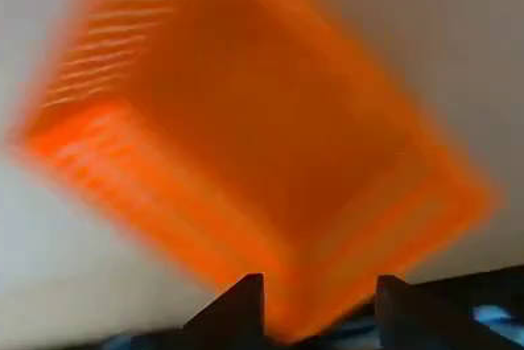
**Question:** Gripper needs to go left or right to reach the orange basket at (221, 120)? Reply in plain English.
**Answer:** Relative to my fingers, the orange basket at (221, 120) is on my left.

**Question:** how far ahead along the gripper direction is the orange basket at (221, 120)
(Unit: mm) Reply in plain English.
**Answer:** Measured along the approach axis, the fingertips are short of the orange basket at (221, 120) by 119 millimetres.

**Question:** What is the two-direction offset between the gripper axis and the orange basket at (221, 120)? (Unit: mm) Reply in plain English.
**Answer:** The in-plane displacement from the gripper axis to the orange basket at (221, 120) amounts to 41 millimetres left and 28 millimetres up.

